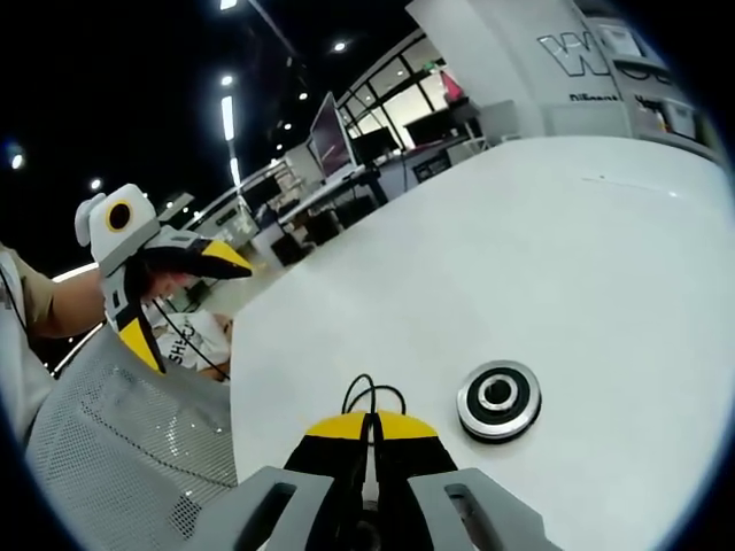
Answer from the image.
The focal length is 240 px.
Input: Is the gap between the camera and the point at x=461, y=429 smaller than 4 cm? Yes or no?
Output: No
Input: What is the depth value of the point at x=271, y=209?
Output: Approx. 345.3 cm
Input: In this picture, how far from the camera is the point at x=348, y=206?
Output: Approx. 243.7 cm
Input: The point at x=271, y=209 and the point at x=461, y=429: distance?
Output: Approx. 395.3 cm
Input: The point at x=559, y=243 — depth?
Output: Approx. 17.8 cm
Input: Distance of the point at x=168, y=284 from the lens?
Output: Approx. 20.1 cm
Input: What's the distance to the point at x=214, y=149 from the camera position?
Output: Approx. 273.5 cm
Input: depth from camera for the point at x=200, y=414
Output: Approx. 19.1 cm
